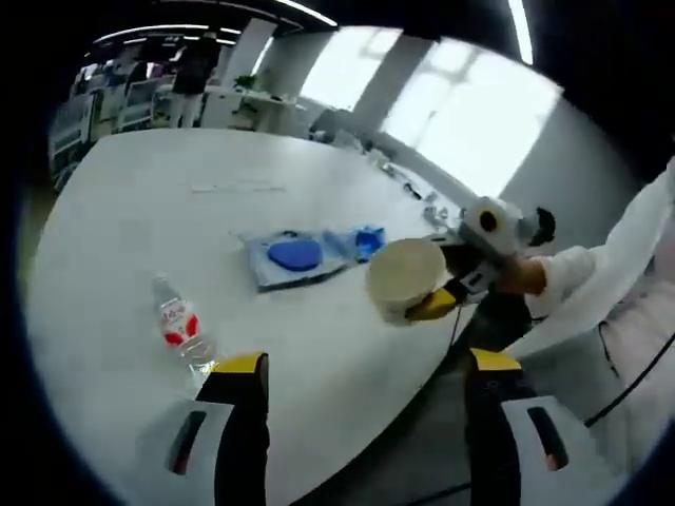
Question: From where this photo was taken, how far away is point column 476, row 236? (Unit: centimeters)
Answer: ~24.0 cm

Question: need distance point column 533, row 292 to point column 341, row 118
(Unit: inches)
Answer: ~103.5 in

